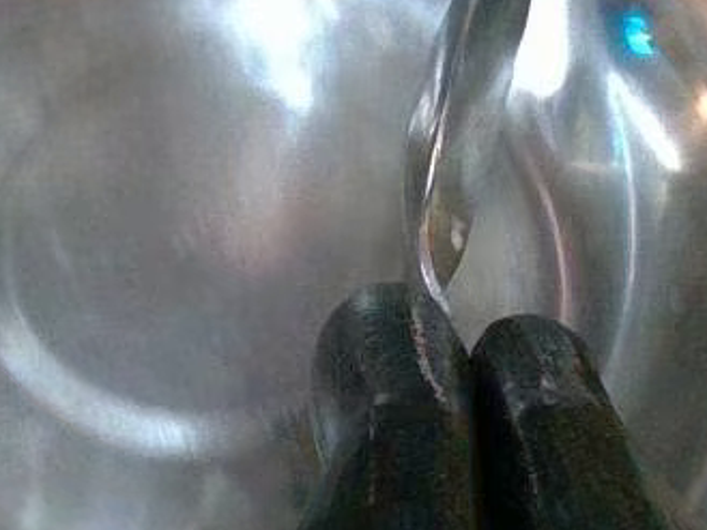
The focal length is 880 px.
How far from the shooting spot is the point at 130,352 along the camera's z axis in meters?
0.139

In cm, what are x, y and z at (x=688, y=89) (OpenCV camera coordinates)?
(5.6, -2.9, 14.1)

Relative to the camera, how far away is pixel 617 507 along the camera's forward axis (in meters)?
0.061

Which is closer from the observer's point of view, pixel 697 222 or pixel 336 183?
pixel 697 222

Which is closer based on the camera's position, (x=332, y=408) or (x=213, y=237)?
(x=332, y=408)

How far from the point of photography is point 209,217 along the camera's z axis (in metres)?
0.154

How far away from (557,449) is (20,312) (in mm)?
102

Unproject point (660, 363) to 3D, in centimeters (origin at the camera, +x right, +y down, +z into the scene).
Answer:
(5.0, 1.6, 13.5)

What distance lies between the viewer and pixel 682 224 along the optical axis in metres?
0.141

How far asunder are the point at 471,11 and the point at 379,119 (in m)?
0.041

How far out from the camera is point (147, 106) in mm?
166

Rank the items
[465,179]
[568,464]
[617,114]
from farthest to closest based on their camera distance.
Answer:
[617,114] → [465,179] → [568,464]

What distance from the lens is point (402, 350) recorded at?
0.269ft

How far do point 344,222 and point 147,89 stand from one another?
4.8 centimetres

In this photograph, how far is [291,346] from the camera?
0.465 feet

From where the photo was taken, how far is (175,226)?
0.153 m

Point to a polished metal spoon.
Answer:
[465, 131]
